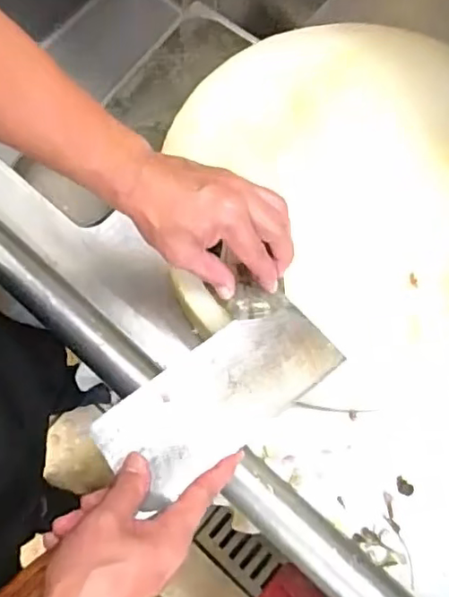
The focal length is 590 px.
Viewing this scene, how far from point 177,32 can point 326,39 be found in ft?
1.549

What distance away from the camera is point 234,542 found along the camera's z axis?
127.4cm

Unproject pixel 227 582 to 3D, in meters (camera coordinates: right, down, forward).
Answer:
(0.004, 0.585, 1.236)

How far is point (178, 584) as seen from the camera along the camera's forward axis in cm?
125.0

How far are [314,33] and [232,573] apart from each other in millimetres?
1067

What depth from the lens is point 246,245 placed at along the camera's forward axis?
442 mm

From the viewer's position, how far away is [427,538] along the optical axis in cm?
52.6

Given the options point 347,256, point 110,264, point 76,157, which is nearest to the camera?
point 76,157

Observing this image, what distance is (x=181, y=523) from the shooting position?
0.388 m

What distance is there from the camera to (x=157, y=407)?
44.6cm

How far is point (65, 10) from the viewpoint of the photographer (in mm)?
1078

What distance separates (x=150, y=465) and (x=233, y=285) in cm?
15.4

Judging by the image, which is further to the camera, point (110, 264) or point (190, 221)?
point (110, 264)

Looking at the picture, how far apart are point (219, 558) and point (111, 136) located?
42.74 inches

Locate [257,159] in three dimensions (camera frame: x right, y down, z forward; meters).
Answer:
(0.031, -0.133, 0.561)

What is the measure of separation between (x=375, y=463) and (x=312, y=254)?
19.8 centimetres

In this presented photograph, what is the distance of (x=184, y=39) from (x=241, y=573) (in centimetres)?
103.3

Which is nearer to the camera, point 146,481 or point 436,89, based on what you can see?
point 146,481

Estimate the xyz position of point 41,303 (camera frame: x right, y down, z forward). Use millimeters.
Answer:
(-176, 5, 558)

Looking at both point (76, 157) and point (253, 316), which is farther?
point (253, 316)

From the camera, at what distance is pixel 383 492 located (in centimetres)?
54.1

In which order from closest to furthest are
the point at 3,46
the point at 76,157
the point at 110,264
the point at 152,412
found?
the point at 3,46, the point at 76,157, the point at 152,412, the point at 110,264

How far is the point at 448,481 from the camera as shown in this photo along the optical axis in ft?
1.761
